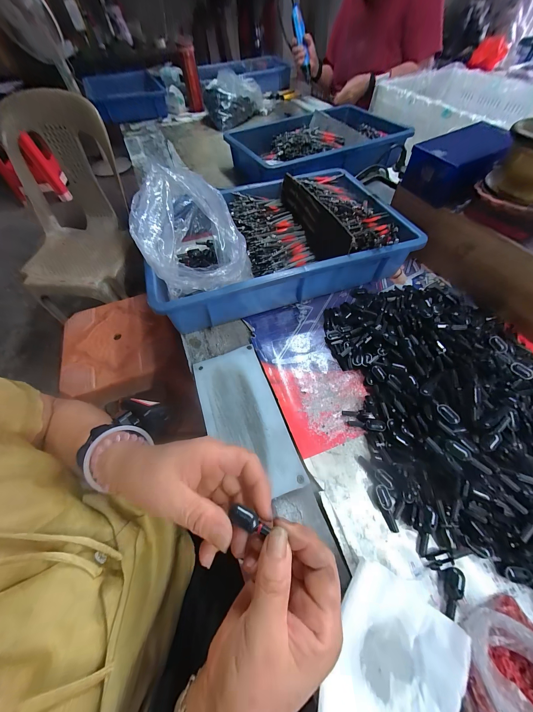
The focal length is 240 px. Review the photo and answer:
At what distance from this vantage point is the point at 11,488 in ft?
0.629

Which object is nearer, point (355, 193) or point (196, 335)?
point (196, 335)

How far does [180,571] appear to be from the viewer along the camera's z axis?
0.289m

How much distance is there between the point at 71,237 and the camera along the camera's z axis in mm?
995

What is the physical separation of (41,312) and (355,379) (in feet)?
5.789

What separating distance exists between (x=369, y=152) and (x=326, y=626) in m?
0.822

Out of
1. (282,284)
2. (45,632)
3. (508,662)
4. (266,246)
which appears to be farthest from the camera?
(266,246)

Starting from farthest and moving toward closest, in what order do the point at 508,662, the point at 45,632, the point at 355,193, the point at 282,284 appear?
the point at 355,193 > the point at 282,284 > the point at 508,662 > the point at 45,632

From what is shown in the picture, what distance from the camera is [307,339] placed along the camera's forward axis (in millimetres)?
380

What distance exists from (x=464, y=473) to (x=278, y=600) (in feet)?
0.705

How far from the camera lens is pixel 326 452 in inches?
11.42

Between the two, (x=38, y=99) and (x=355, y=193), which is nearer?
(x=355, y=193)

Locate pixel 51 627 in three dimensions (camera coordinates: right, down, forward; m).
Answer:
(-0.157, 0.197, 0.177)

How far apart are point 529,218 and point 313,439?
15.46 inches

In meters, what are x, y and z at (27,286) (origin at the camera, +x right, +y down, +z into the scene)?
(-0.864, -0.250, 0.880)

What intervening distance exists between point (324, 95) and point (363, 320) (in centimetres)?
126.4

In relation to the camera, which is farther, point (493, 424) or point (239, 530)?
point (493, 424)

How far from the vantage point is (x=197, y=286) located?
1.051 feet

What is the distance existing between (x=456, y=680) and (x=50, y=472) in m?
0.374

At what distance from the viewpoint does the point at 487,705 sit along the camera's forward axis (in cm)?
17.8

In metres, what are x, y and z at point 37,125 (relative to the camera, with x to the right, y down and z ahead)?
(-0.805, -0.808, 0.854)

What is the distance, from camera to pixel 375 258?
371 mm

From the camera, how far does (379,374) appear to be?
1.056 ft
